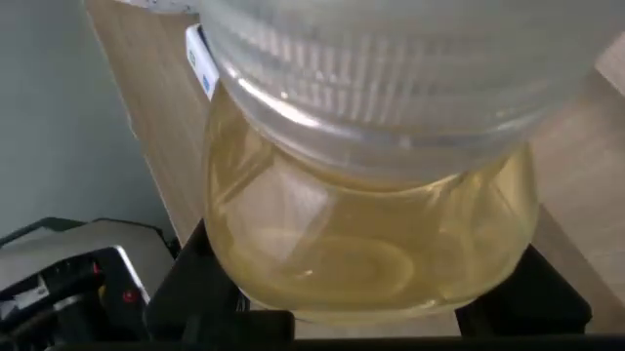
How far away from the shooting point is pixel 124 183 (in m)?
1.101

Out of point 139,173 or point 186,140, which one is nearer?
point 186,140

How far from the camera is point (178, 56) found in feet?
1.542

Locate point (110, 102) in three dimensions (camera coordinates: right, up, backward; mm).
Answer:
(-786, 279, -1229)

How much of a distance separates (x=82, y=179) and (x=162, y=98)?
2.891 feet

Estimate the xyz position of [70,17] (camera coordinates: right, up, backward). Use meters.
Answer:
(-1.050, 0.685, -1.364)

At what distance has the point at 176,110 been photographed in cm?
42.9

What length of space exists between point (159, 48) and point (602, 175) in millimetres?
629

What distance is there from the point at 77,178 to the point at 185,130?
92.0 cm

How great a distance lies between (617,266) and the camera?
1.384ft

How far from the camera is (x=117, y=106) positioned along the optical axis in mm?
1224

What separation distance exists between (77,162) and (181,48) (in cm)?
89.5

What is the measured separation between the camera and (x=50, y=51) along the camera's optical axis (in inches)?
49.96

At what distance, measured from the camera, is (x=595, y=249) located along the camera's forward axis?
1.437ft

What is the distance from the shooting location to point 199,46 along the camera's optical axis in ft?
1.340

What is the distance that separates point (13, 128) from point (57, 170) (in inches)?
9.03

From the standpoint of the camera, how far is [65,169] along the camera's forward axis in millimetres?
1085

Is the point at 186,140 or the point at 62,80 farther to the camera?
the point at 62,80

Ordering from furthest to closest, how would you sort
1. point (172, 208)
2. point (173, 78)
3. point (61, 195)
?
point (61, 195) → point (173, 78) → point (172, 208)

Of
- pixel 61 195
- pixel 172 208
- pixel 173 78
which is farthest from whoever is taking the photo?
pixel 61 195

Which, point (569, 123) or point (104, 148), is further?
point (104, 148)

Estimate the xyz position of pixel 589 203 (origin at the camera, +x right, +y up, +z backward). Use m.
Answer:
(0.374, -0.040, -0.424)

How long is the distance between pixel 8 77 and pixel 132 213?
737 millimetres
